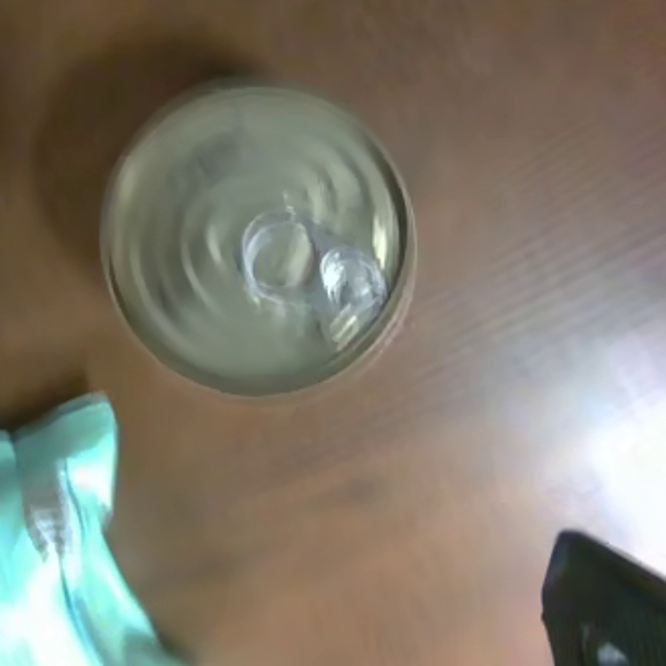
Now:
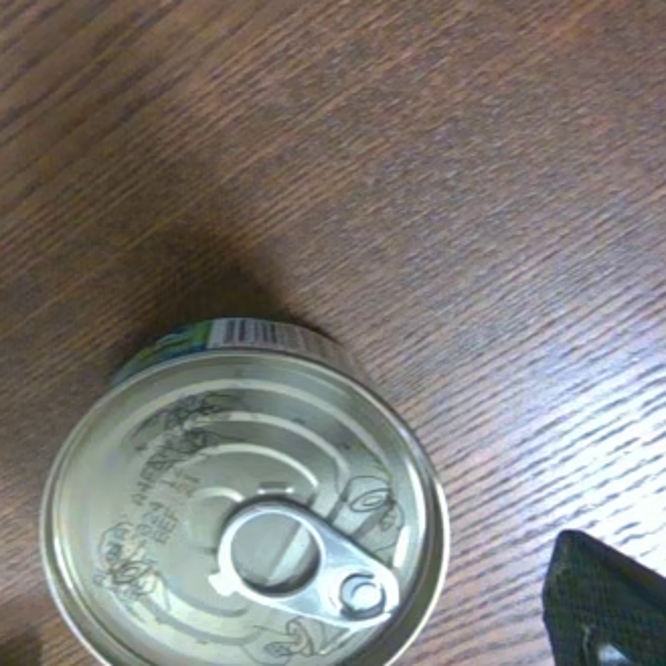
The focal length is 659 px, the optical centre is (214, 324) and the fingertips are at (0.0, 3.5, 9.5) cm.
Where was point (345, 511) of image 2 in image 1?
[335, 218]
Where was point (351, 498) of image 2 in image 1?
[339, 204]
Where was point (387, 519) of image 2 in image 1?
[364, 215]
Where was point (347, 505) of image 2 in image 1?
[336, 213]
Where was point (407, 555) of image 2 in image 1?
[383, 247]
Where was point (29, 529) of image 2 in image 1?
[84, 280]
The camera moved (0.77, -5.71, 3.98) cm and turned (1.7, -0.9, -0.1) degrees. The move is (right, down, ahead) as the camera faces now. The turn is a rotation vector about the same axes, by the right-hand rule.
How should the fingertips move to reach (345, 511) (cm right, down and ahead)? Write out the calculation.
Same point in image 1: (335, 218)
Lens distortion: small
Without the rotation = (335, 218) rotated by (-1.7, 0.9, 0.1) degrees = (345, 238)
Disparity in y = 238 − 511 = -273 px
Pixels from centre = 238 − 324 = -86 px
Depth = (focal length × move down − pixels from centre × move ahead) ÷ disparity = (659 × (-5.71) − (-86) × 3.98) ÷ (-273) = (-3762.89 − (-342.28)) ÷ (-273) = -3420.61 ÷ (-273) = 12.5 cm
Right of the camera = (x − centre x) × depth ÷ focal length = (345 − 214) × 12.5 ÷ 659 = 2.5 cm
Down from the camera = (y − centre y) × depth ÷ focal length = (511 − 324) × 12.5 ÷ 659 = 3.5 cm
From the fingertips = (right, down, depth) − fingertips = (2.5, 3.5, 12.5) − (0.0, 3.5, 9.5) = (2.5, 0.0, 3.0) cm
Between the fingers? no
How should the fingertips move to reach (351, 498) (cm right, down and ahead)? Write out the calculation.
Same point in image 1: (339, 204)
Lens distortion: small
Without the rotation = (339, 204) rotated by (-1.7, 0.9, 0.1) degrees = (349, 224)
Disparity in y = 224 − 498 = -274 px
Pixels from centre = 224 − 324 = -100 px
Depth = (focal length × move down − pixels from centre × move ahead) ÷ disparity = (659 × (-5.71) − (-100) × 3.98) ÷ (-274) = (-3762.89 − (-398)) ÷ (-274) = -3364.89 ÷ (-274) = 12.3 cm
Right of the camera = (x − centre x) × depth ÷ focal length = (351 − 214) × 12.3 ÷ 659 = 2.6 cm
Down from the camera = (y − centre y) × depth ÷ focal length = (498 − 324) × 12.3 ÷ 659 = 3.2 cm
From the fingertips = (right, down, depth) − fingertips = (2.6, 3.2, 12.3) − (0.0, 3.5, 9.5) = (2.6, -0.3, 2.8) cm
Between the fingers? no
